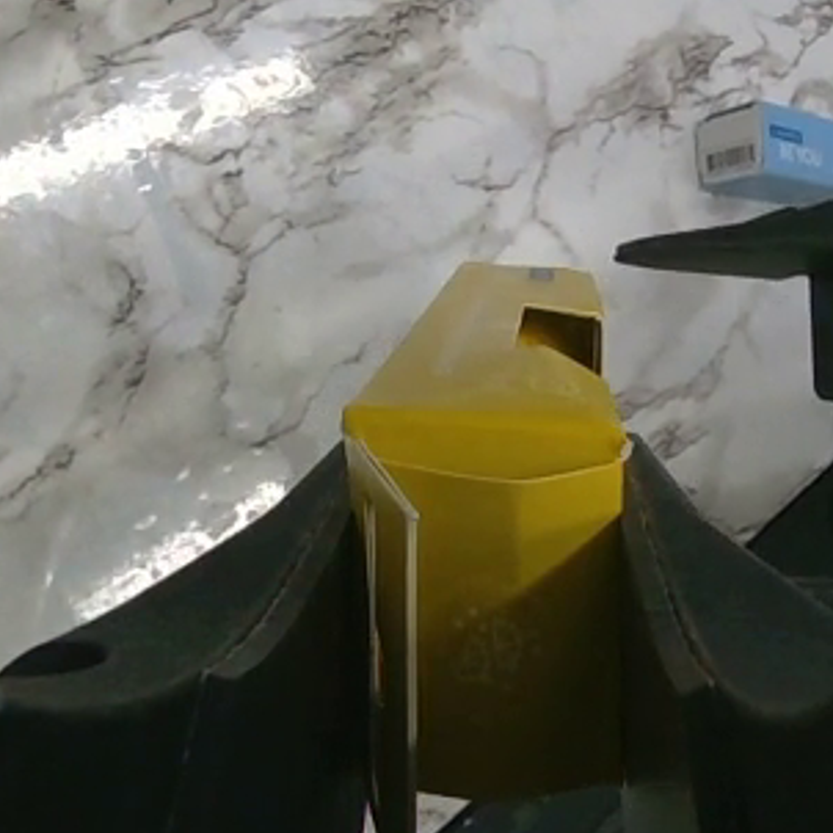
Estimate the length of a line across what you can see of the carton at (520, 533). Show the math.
Physical span ≈ 2.5 cm
Endpoints: (366, 546), (616, 526)
Apparent span = √((616 - 366)² + (546 - 526)²) = 251 px
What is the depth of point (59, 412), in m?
0.303
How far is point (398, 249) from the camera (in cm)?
38.2
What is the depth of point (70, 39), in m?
0.316
